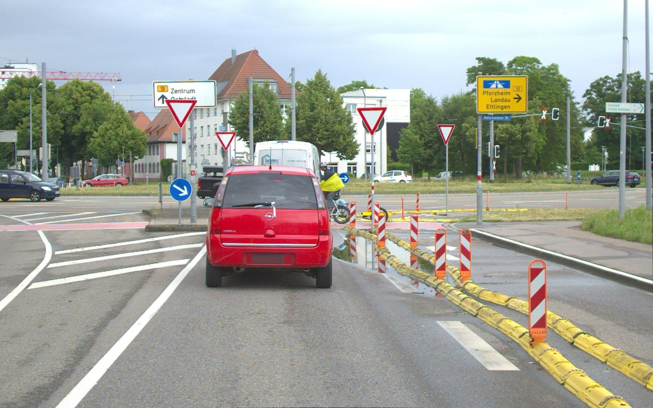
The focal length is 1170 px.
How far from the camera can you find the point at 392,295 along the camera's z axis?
1454 cm

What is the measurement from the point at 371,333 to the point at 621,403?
3.91 meters

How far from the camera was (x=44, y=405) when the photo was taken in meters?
7.50

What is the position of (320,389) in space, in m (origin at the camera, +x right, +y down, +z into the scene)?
(-0.03, 1.31, 8.13)

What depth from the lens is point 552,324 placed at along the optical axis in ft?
38.5

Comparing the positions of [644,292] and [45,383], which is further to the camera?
[644,292]

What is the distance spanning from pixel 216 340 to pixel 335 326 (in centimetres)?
141

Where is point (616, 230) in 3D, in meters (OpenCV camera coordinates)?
(6.47, 0.68, 25.78)

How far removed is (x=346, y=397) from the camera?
311 inches

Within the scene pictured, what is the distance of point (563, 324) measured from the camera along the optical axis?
438 inches

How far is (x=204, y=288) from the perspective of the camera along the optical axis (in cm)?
1498

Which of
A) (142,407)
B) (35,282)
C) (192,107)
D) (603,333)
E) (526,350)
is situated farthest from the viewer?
(192,107)

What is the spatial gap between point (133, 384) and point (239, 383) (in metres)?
0.75

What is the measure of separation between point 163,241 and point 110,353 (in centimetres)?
1563

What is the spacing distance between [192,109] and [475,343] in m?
20.3

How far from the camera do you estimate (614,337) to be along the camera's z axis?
10.9m

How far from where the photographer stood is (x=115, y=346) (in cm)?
1007

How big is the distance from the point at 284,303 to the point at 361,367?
14.5 feet

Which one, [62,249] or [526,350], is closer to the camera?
[526,350]

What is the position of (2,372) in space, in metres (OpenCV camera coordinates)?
(-2.44, 1.30, 8.82)

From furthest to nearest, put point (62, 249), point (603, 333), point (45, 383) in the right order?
point (62, 249) → point (603, 333) → point (45, 383)

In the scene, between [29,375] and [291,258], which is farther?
[291,258]

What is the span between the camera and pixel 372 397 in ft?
26.0
